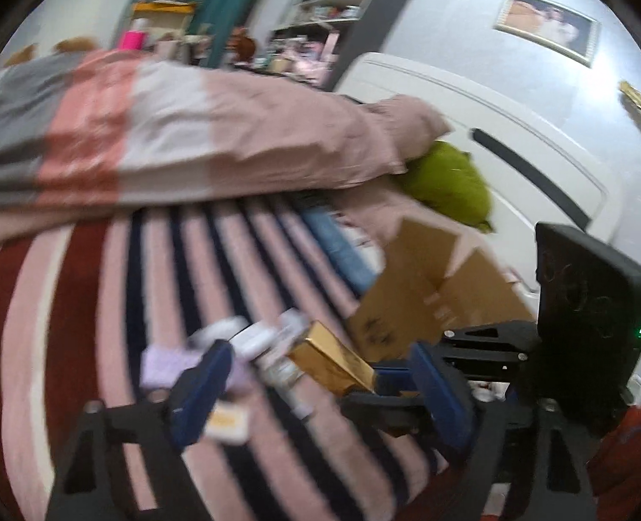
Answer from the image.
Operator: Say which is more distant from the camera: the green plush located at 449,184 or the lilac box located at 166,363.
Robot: The green plush.
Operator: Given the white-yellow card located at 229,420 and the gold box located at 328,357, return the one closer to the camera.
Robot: The gold box.
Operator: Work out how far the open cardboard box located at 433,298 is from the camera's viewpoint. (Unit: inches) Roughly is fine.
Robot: ~8 inches.
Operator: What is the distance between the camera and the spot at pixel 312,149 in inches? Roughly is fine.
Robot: ~20 inches.
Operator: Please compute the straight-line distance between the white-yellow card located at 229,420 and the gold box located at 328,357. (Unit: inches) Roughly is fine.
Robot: ~5 inches.
